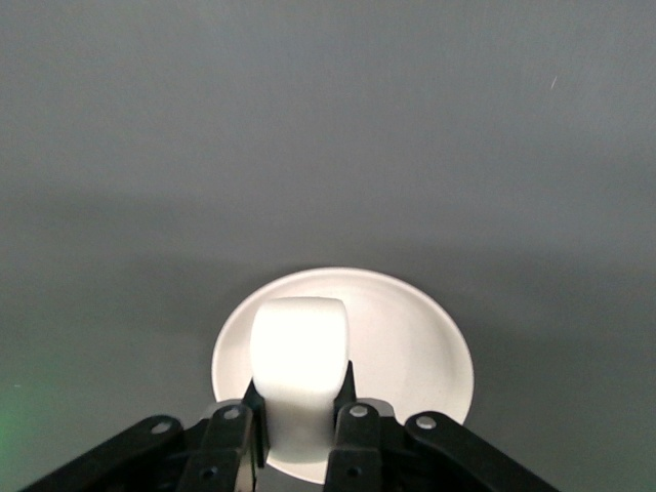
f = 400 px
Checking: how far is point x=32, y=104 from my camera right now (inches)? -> 10.7 inches
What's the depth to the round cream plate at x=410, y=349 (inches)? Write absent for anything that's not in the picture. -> 12.2 inches
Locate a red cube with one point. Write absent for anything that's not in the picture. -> absent
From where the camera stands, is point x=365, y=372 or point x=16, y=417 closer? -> point x=365, y=372
